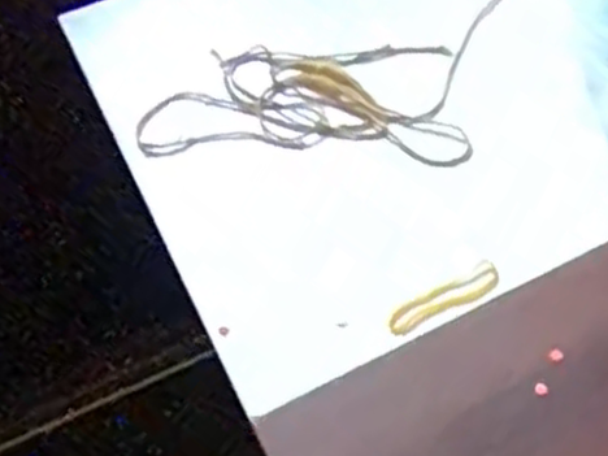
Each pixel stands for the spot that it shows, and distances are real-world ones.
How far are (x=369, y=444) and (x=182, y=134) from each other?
0.197m

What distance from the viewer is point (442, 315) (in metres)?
0.403

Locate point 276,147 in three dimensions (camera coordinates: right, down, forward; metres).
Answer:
(-0.014, -0.040, 0.474)

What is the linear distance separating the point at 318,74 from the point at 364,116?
43 mm

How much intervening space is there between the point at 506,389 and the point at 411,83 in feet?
0.599

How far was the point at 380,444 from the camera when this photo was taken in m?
0.370

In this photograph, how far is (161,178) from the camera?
0.475 metres

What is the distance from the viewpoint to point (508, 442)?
363 mm

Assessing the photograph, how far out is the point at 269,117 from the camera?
0.489m

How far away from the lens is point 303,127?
48.2 centimetres

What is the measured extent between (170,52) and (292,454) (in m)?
0.321

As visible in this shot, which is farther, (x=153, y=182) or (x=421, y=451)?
(x=153, y=182)

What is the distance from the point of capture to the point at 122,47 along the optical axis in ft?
1.909

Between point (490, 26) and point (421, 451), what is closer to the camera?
point (421, 451)

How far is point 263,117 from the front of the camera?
489mm

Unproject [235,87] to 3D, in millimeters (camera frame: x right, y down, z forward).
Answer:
(-36, -74, 500)

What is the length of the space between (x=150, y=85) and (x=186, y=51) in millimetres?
32

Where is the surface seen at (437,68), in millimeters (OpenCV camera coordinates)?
(71, -85, 496)

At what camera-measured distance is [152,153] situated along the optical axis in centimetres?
48.2

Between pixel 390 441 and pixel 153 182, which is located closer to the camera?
pixel 390 441

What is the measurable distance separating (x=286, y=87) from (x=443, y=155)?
97 mm
